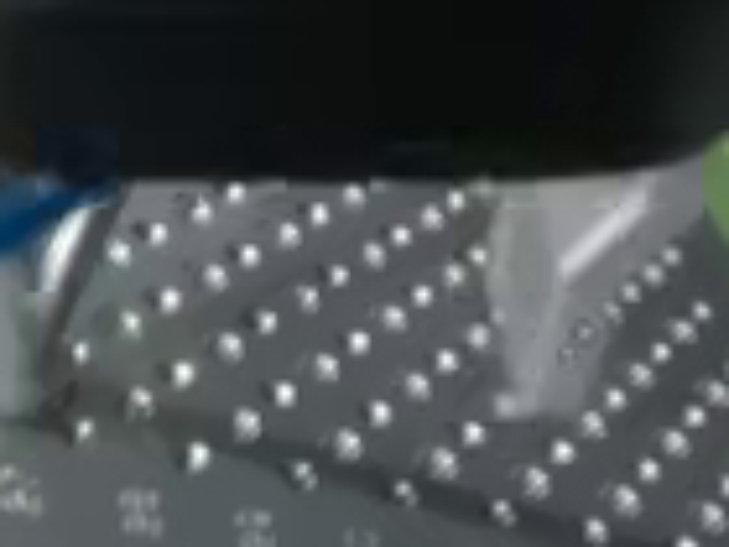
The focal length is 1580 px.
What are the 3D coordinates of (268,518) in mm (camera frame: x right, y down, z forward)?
(-16, 40, 258)

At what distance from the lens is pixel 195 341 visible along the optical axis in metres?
0.286

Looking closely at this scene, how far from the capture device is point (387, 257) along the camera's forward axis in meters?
0.338

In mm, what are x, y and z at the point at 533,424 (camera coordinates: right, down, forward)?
(32, 29, 313)

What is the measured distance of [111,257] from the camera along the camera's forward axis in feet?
0.965

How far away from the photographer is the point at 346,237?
13.24 inches

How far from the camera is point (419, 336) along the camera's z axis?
0.319 meters

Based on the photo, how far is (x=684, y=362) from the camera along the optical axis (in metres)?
0.359

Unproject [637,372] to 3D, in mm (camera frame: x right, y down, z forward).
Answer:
(58, 21, 349)

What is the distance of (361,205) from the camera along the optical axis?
34.9 cm

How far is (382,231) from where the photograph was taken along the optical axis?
13.63 inches

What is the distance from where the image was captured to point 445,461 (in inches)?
11.54
